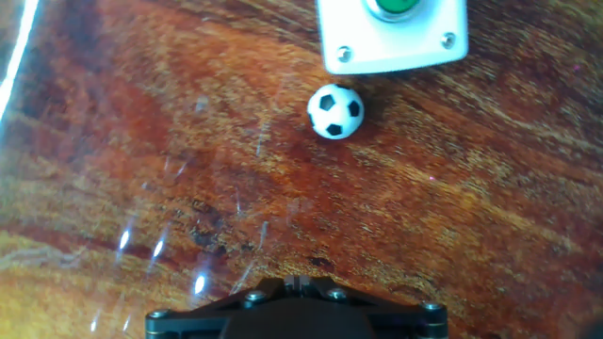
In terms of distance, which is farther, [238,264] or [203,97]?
[238,264]

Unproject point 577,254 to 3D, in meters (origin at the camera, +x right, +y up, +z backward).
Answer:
(0.201, -0.066, -0.315)

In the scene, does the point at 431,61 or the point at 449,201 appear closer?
the point at 431,61

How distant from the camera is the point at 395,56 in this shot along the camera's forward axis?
213 millimetres

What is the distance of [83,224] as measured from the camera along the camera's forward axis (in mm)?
315

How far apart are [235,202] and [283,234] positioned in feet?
0.138

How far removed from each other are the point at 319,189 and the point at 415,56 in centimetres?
12.6

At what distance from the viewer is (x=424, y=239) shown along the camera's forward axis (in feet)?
1.029

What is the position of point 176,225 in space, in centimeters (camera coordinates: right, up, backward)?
(-9.4, -4.4, -31.4)

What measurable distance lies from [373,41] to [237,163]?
13.6 cm

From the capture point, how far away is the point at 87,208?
0.312 metres

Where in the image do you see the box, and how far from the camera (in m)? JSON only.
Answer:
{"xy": [391, 38], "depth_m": 0.210}

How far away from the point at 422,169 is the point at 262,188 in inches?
4.53

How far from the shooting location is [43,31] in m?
0.284

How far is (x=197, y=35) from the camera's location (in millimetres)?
283

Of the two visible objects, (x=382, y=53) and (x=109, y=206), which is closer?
(x=382, y=53)

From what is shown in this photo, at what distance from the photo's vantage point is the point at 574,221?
30.9 centimetres

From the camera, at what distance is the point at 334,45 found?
21.3 cm
